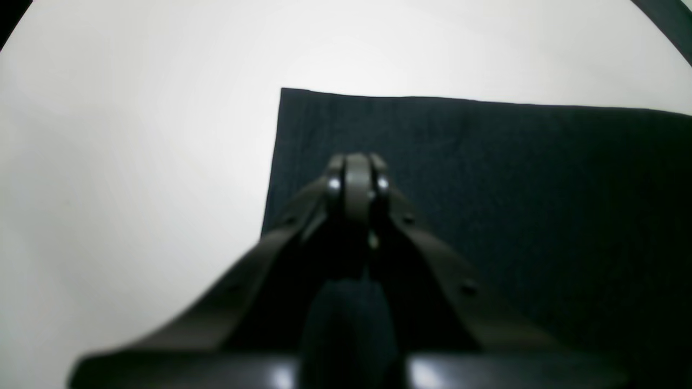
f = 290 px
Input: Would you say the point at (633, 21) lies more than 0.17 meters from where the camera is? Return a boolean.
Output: True
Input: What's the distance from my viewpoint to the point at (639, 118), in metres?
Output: Approximately 0.22 meters
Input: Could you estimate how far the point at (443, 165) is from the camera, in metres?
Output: Approximately 0.20 meters
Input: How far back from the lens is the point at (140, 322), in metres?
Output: Approximately 0.16 meters
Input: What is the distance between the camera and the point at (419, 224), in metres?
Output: Approximately 0.09 meters
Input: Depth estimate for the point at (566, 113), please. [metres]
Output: Approximately 0.22 meters
